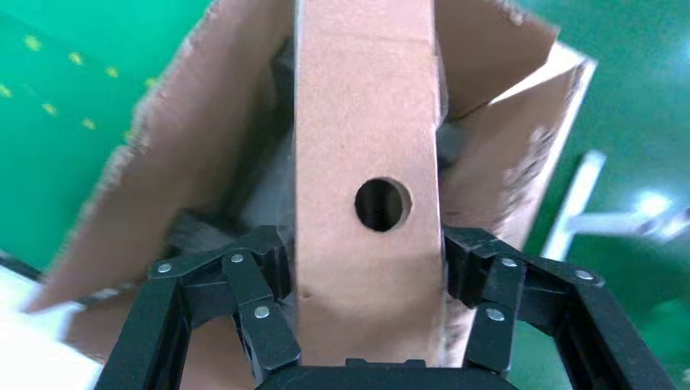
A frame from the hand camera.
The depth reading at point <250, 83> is 42.4 centimetres.
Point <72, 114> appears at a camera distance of 45.9 centimetres.
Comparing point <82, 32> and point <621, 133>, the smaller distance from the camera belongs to point <82, 32>.
